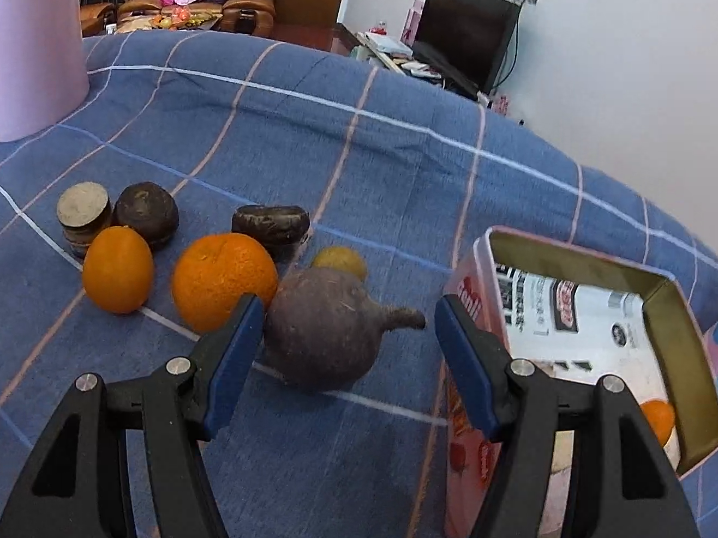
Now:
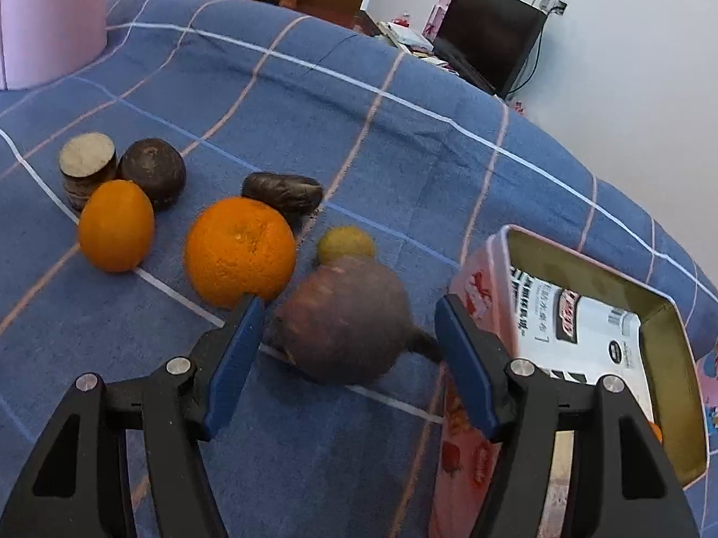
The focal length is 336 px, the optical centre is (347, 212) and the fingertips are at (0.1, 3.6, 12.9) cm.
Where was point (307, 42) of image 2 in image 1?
[281, 69]
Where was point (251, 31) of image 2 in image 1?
[226, 65]
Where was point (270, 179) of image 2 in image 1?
[256, 214]
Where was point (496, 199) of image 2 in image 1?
[482, 201]
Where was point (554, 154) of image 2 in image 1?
[535, 149]
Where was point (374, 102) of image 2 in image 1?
[352, 122]
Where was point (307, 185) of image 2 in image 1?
[292, 216]
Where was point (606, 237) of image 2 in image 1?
[597, 224]
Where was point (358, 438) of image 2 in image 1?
[366, 448]
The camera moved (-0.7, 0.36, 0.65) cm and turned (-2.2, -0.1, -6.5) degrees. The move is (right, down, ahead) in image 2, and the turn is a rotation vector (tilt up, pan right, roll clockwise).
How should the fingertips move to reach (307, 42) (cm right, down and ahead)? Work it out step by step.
In image 1: (281, 69)
Lens distortion: too large to triangulate
Estimated depth ≈ 22.6 cm
Right of the camera ≈ -3.0 cm
Down from the camera ≈ -12.7 cm
From the fingertips = (right, down, depth) - fingertips = (-3.0, -12.7, 22.6) - (0.1, 3.6, 12.9) = (-3.1, -16.3, 9.7) cm
Between the fingers? no
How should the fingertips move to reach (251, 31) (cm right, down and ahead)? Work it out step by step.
In image 1: (226, 65)
Lens distortion: too large to triangulate
Estimated depth ≈ 22.9 cm
Right of the camera ≈ -7.6 cm
Down from the camera ≈ -14.3 cm
From the fingertips = (right, down, depth) - fingertips = (-7.6, -14.3, 22.9) - (0.1, 3.6, 12.9) = (-7.7, -17.9, 10.0) cm
Between the fingers? no
